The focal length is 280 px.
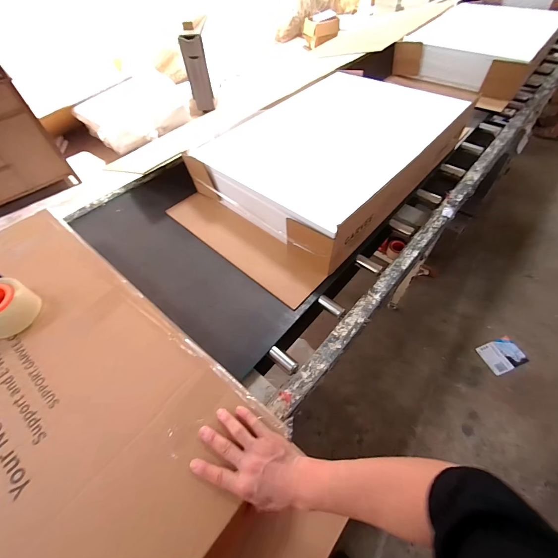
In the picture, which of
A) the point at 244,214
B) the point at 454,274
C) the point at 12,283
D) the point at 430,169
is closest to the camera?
the point at 12,283

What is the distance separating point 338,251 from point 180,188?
65.4 centimetres

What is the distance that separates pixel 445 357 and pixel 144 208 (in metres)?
1.536

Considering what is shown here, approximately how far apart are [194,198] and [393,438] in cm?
132.2

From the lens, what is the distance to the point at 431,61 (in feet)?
4.648

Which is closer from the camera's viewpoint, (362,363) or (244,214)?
(244,214)

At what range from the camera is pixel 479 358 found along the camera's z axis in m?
1.425

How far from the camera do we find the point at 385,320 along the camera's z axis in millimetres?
1639

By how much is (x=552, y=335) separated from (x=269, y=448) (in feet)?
5.782

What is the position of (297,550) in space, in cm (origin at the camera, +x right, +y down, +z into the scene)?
(3.0, 45.5, 46.7)

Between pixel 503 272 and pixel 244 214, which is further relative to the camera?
pixel 503 272

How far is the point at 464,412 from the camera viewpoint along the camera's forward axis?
4.329 feet

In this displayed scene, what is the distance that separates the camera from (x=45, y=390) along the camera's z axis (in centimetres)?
46.9

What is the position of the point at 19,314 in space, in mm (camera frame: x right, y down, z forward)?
(-485, 66, 520)

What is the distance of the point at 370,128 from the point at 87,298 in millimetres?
993

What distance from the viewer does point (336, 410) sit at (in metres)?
1.439

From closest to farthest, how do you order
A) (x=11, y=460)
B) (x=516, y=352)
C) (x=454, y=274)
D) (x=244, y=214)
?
(x=11, y=460) < (x=244, y=214) < (x=516, y=352) < (x=454, y=274)

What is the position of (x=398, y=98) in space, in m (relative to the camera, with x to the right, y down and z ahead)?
(0.453, -0.687, 1.061)

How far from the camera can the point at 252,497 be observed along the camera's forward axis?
0.375 meters

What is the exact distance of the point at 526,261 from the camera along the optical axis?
164.1 cm

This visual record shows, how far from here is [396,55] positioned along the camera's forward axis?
4.788 ft

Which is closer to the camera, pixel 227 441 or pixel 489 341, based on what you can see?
pixel 227 441

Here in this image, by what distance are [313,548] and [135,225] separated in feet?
3.125
